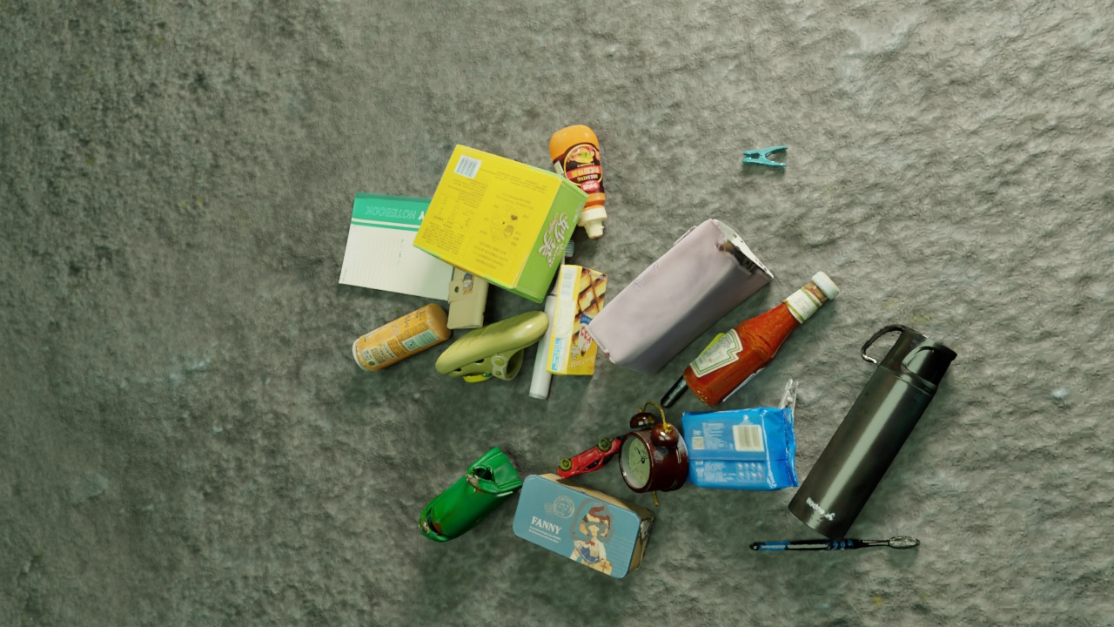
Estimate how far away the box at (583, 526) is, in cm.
103.5
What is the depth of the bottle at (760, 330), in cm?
95.1
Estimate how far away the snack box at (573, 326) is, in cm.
104.0
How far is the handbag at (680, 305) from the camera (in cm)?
95.5
